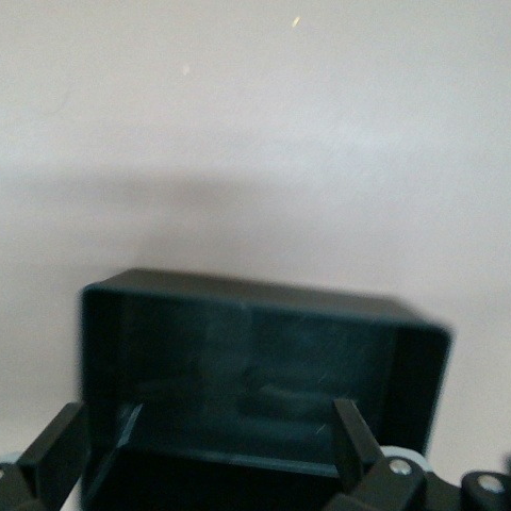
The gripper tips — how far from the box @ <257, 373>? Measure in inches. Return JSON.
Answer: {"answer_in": 12.3}
